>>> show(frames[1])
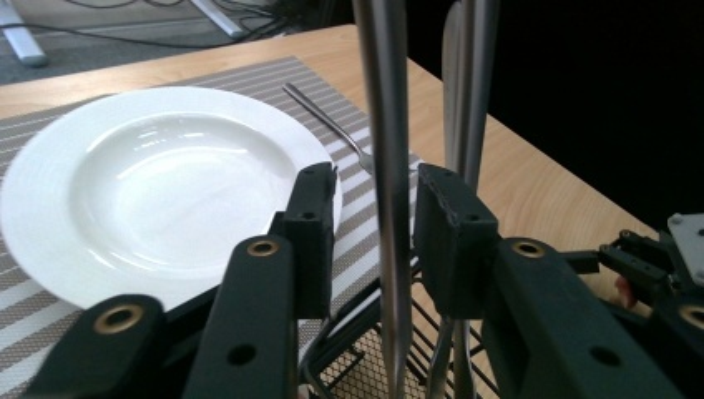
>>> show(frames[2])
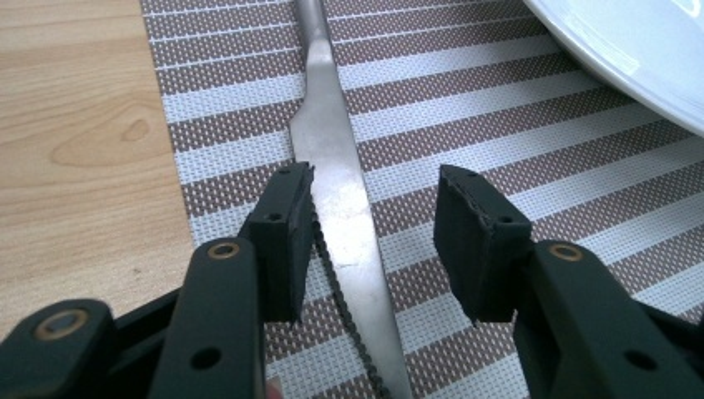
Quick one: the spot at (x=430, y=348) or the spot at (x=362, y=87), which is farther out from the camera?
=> the spot at (x=362, y=87)
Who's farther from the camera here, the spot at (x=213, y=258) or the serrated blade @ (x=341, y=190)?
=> the serrated blade @ (x=341, y=190)
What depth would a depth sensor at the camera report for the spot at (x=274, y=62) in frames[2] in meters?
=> 0.134 meters
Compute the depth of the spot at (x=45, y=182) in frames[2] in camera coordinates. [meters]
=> 0.103 meters
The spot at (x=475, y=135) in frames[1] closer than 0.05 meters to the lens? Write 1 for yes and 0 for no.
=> 0
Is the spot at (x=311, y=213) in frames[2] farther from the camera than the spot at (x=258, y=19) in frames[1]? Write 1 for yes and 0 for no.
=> 0
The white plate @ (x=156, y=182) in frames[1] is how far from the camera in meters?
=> 0.275 meters
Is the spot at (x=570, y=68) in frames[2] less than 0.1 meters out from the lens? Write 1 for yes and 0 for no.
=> 0
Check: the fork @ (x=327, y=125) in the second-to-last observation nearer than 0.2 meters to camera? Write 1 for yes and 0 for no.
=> 0
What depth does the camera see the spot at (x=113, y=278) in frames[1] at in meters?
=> 0.200 meters
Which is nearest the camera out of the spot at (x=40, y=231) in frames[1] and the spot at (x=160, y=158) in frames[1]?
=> the spot at (x=40, y=231) in frames[1]
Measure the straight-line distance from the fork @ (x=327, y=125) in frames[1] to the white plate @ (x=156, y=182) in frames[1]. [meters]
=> 0.179 meters
